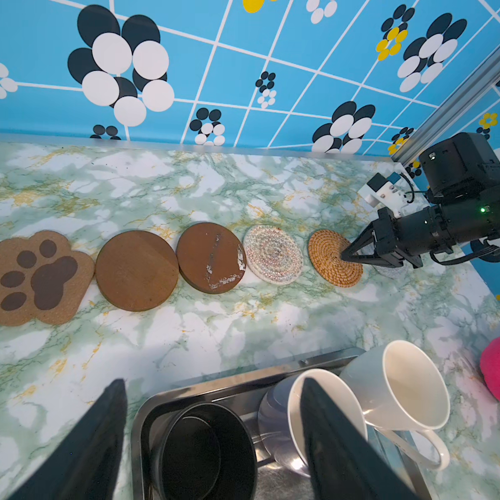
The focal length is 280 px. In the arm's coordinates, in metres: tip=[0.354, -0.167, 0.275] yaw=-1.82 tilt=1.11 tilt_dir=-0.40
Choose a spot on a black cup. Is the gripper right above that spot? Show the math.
Black cup: pixel (204, 453)
Going straight down, the gripper lands at: (141, 431)
Offset right in the image ~ 0.068 m
Offset up in the image ~ -0.018 m
Image right, in the arm's axes = (cos(yaw), sin(yaw)) = (cos(-1.82), sin(-1.82)) = (-0.247, -0.969)
Image up, in the arm's axes = (-sin(yaw), cos(yaw)) = (0.969, -0.247)
Move = offset right * image right + offset up * image up = 0.068 * (-0.247, -0.969) + (-0.018) * (0.969, -0.247) = (-0.034, -0.061) m
Target = tip + move = (0.354, -0.167) + (-0.034, -0.061) = (0.320, -0.228) m
Distance to move = sqrt((-0.034)**2 + (-0.061)**2) = 0.070 m
Lined up (within 0.02 m)? 0.070 >= 0.02, so no
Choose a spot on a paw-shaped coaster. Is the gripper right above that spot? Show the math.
Paw-shaped coaster: pixel (35, 282)
Going straight down, the gripper lands at: (141, 431)
Offset right in the image ~ -0.145 m
Offset up in the image ~ 0.141 m
Image right, in the arm's axes = (cos(yaw), sin(yaw)) = (cos(-1.82), sin(-1.82)) = (-0.247, -0.969)
Image up, in the arm's axes = (-sin(yaw), cos(yaw)) = (0.969, -0.247)
Move = offset right * image right + offset up * image up = -0.145 * (-0.247, -0.969) + 0.141 * (0.969, -0.247) = (0.172, 0.106) m
Target = tip + move = (0.354, -0.167) + (0.172, 0.106) = (0.526, -0.061) m
Distance to move = sqrt(0.172**2 + 0.106**2) = 0.202 m
Lined up (within 0.02 m)? 0.202 >= 0.02, so no
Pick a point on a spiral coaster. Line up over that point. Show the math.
Spiral coaster: pixel (341, 273)
Going straight down, the gripper lands at: (141, 431)
Offset right in the image ~ 0.308 m
Offset up in the image ~ 0.212 m
Image right, in the arm's axes = (cos(yaw), sin(yaw)) = (cos(-1.82), sin(-1.82)) = (-0.247, -0.969)
Image up, in the arm's axes = (-sin(yaw), cos(yaw)) = (0.969, -0.247)
Move = offset right * image right + offset up * image up = 0.308 * (-0.247, -0.969) + 0.212 * (0.969, -0.247) = (0.129, -0.351) m
Target = tip + move = (0.354, -0.167) + (0.129, -0.351) = (0.483, -0.518) m
Distance to move = sqrt(0.129**2 + (-0.351)**2) = 0.374 m
Lined up before moving (within 0.02 m)? 0.374 >= 0.02, so no
